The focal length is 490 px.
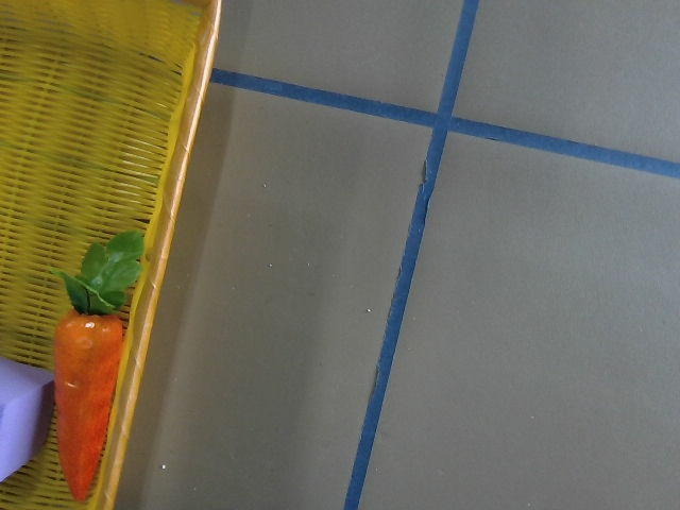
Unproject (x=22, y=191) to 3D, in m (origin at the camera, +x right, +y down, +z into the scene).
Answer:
(-0.232, -0.045, 0.357)

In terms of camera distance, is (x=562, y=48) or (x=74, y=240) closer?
(x=562, y=48)

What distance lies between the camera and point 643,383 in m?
0.341

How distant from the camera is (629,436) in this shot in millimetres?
344

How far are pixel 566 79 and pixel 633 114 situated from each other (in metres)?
0.051

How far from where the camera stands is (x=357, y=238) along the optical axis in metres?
0.350

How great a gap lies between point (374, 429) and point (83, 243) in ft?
0.821

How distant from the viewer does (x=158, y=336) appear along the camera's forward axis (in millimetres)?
362

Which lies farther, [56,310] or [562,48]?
[56,310]

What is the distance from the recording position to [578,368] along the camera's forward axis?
0.344 m

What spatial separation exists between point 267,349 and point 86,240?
0.501ft

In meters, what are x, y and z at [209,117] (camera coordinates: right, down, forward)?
(-0.094, -0.098, 0.352)

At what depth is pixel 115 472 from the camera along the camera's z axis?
0.991ft

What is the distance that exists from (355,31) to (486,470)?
32.5cm

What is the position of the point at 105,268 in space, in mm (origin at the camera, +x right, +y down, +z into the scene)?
(-159, 10, 333)

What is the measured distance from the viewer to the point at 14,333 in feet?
1.189

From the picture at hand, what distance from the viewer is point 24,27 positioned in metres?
0.349

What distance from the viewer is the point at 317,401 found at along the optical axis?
1.173 feet

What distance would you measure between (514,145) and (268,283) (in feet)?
0.651

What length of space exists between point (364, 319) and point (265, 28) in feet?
0.717
